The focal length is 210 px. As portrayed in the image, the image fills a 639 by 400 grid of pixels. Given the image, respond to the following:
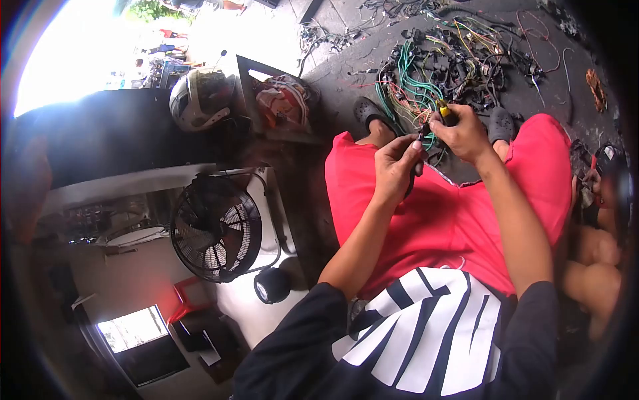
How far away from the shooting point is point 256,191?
1231mm

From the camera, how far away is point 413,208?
0.367 metres

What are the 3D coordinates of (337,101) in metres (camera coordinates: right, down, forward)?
(0.095, -0.491, 0.936)

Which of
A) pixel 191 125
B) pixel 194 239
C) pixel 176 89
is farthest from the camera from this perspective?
pixel 194 239

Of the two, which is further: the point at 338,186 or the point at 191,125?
the point at 191,125

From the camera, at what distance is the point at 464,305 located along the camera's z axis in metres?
0.212

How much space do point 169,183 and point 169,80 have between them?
12.739 feet

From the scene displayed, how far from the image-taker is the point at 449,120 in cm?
23.3

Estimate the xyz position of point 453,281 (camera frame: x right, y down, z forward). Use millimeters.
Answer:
(222, 132, 265)

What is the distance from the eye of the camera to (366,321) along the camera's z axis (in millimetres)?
318

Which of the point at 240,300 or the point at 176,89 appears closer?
the point at 176,89

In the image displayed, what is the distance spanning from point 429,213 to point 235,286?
1.915 metres

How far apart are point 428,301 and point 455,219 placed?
0.150 metres

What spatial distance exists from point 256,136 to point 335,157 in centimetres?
37.4

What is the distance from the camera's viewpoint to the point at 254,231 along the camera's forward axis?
1188mm

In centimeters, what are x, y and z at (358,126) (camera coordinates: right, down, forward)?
(18.4, -33.3, 87.6)

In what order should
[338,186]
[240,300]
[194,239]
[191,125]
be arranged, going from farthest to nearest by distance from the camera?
[240,300]
[194,239]
[191,125]
[338,186]

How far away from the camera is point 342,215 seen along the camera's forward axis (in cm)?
41.7

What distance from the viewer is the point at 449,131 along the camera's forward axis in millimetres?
224

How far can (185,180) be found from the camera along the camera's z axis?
0.964m

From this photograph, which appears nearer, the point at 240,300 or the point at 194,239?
the point at 194,239

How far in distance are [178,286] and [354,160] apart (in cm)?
294.7

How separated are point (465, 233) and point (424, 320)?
15.9 centimetres
